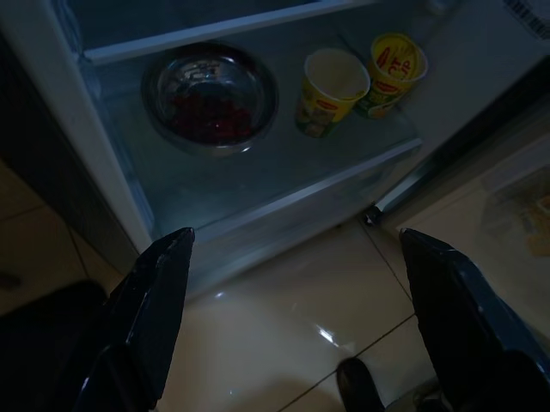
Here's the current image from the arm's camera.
Operator: what is distance of the surface at (532, 235) to the camera
Report lengths in inches.
Robot: 18 in.
Operator: Camera-to-bowl seen at (210, 98) range (inches)?
Robot: About 18 in from the camera.
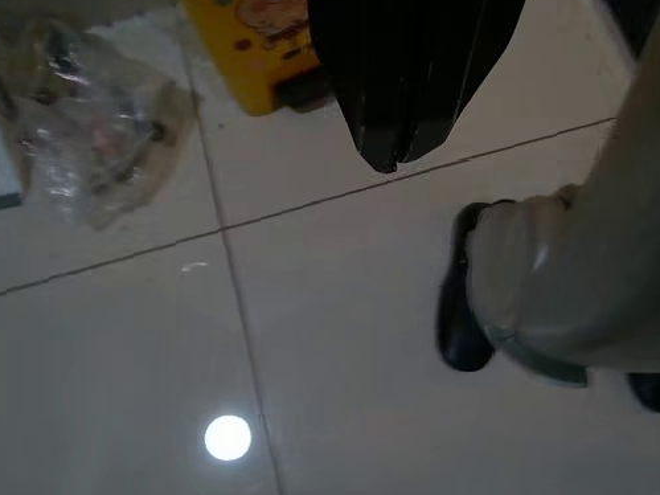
Operator: what is distance of the surface at (423, 323) to the camera
Report lengths in inches.
Robot: 25 in.
Operator: Camera-to-surface at (528, 356) range (inches)?
Robot: About 14 in from the camera.
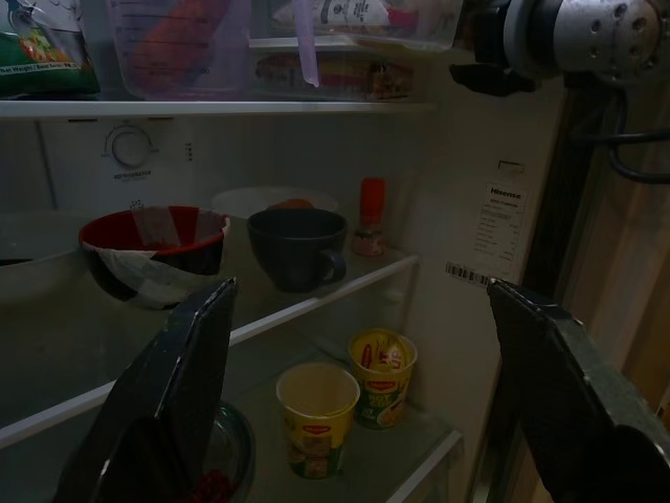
Operator: what is distance of the surface at (437, 293) to the camera
Report lengths in inches.
Robot: 20 in.
Operator: Camera-to-noodle cup seen at (383, 372) range (inches)?
Robot: About 19 in from the camera.
